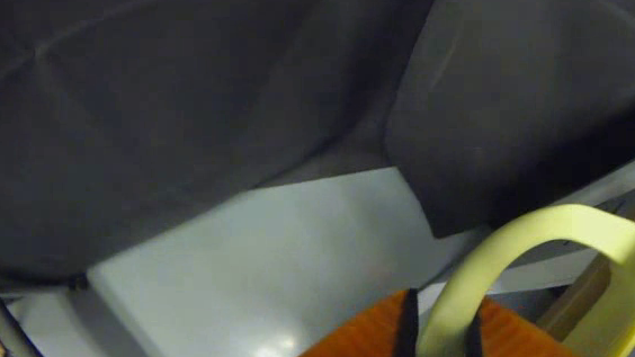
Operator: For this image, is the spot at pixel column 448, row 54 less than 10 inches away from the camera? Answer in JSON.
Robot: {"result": false}
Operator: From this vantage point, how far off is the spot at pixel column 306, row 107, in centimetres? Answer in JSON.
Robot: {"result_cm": 60.0}
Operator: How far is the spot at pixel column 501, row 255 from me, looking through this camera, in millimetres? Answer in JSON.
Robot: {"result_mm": 130}
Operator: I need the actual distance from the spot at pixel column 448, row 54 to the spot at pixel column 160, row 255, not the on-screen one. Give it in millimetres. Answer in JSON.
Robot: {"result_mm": 771}
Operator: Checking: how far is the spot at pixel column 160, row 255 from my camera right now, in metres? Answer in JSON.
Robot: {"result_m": 0.773}
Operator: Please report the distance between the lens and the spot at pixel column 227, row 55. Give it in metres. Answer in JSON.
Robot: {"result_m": 0.440}
